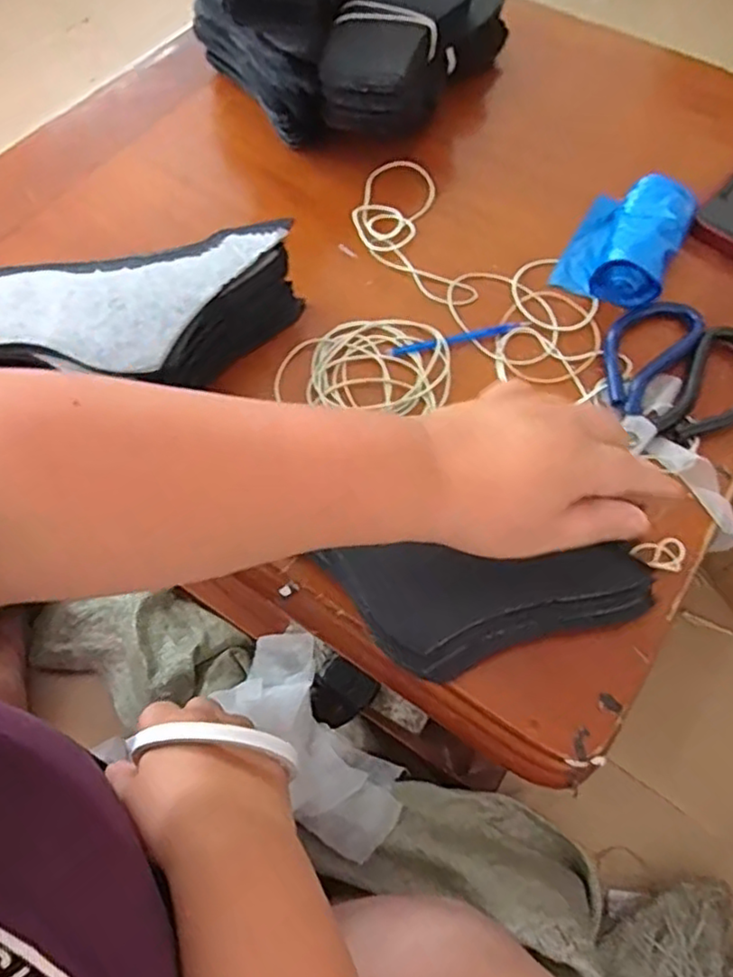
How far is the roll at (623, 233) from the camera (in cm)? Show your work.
Endpoints: (657, 173), (598, 300)
Real span ≈ 10.5 cm
Span in the image = √((657 - 598)² + (300 - 173)²) = 140 px
Focal length ≈ 660 px
Distance from the camera = focal length · real span / span in the image = 660 · 10.5 / 140 = 49.5 cm
